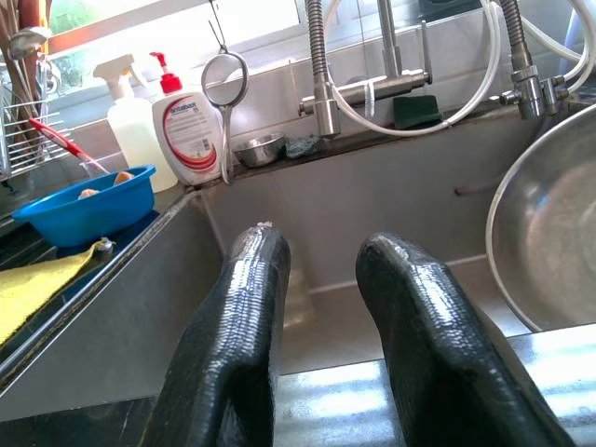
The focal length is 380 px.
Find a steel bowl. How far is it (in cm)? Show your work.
Position in the image: (262, 151)
Edge pixels: (238, 158), (285, 143)
Size in pixels = √((285 − 238)² + (158 − 143)²) = 49 px
Physical size ≈ 7.2 cm
Distance = focal length × physical size / size in pixels = 380 × 7.2 / 49 = 55.8 cm
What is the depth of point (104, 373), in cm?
29.0
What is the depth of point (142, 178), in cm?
44.0
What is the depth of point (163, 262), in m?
0.42
